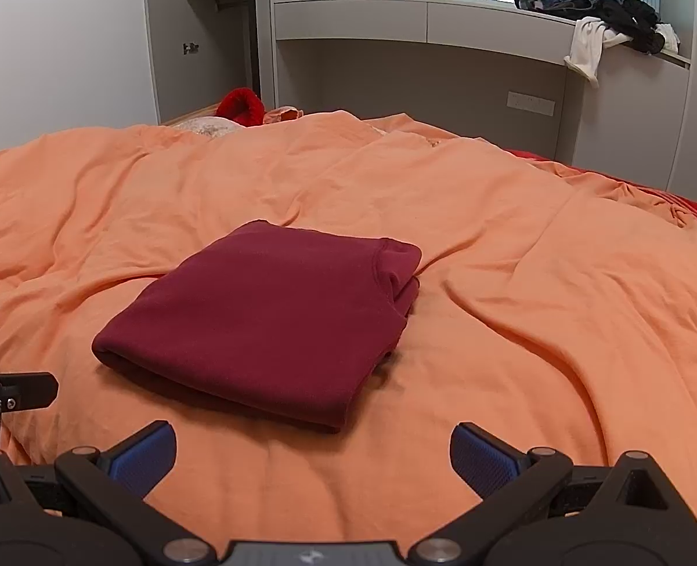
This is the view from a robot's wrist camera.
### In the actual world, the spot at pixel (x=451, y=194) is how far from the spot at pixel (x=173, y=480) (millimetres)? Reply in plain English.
About 526 mm apart.

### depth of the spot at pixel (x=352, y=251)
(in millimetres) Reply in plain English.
The camera is 396 mm from the spot at pixel (x=352, y=251).

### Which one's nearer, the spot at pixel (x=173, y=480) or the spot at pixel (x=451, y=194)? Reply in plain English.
The spot at pixel (x=173, y=480) is closest.

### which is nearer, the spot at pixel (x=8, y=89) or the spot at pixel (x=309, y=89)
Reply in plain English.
The spot at pixel (x=8, y=89) is the nearer one.

